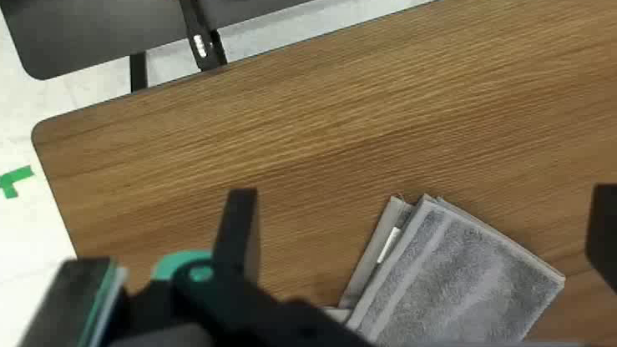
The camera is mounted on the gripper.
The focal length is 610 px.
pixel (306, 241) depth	610 mm
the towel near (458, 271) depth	617 mm
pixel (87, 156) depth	585 mm
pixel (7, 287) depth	1368 mm
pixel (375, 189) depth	603 mm
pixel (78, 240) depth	601 mm
